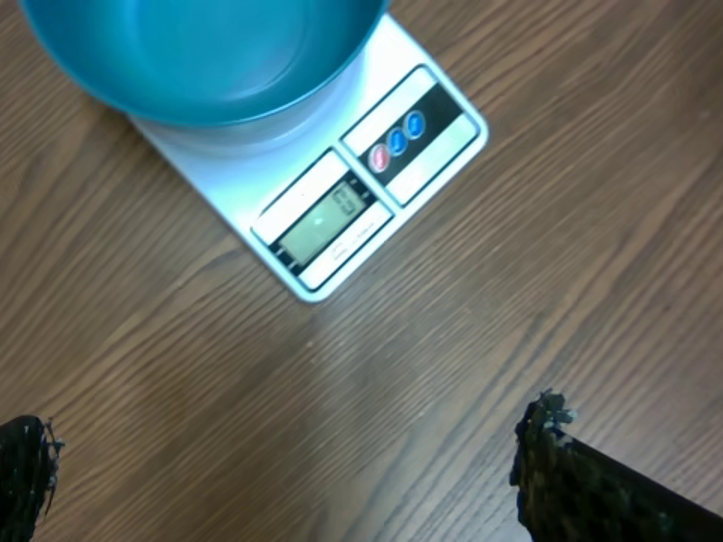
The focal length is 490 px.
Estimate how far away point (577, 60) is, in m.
0.307
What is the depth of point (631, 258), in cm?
30.1
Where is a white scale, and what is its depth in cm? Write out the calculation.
Location: (315, 175)
Opposite edges: (222, 215), (411, 38)
Span in the image = sqrt((411 - 222)^2 + (215 - 38)^2) = 259 px
Physical span ≈ 15.2 cm
Depth = focal length * physical span / span in the image = 490 * 15.2 / 259 = 28.8 cm
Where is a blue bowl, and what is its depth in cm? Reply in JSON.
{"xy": [192, 62], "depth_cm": 26.8}
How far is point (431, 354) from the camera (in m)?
0.299
